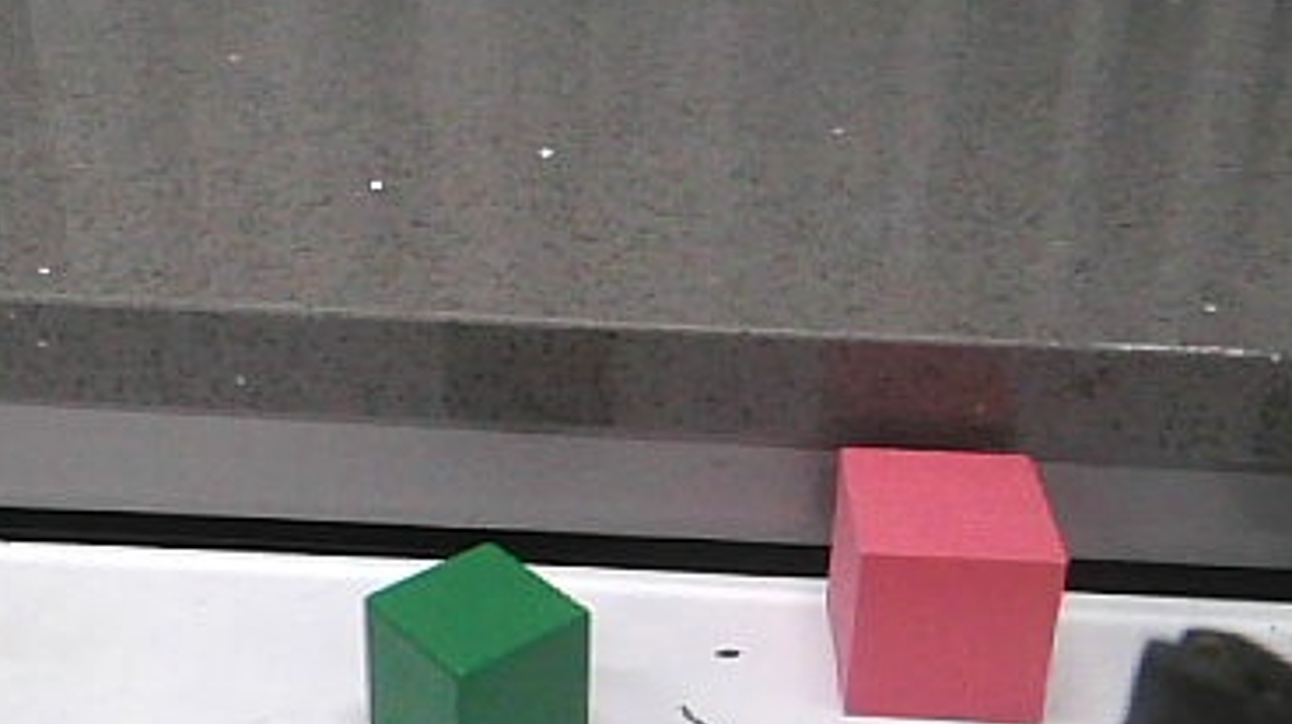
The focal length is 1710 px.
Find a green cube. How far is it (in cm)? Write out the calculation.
Location: (481, 648)
Opposite edges: (369, 678), (586, 678)
Apparent span = 586 - 369 = 217 px
True span ≈ 6.3 cm
Distance = focal length · true span / apparent span = 1710 · 6.3 / 217 = 49.6 cm
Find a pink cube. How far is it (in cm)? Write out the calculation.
Location: (947, 578)
Opposite edges: (939, 715), (954, 453)
Apparent span = √((954 - 939)² + (715 - 453)²) = 262 px
True span ≈ 8.0 cm
Distance = focal length · true span / apparent span = 1710 · 8.0 / 262 = 52.2 cm
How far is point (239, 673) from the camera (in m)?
0.543
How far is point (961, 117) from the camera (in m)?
0.734
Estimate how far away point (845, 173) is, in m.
0.674
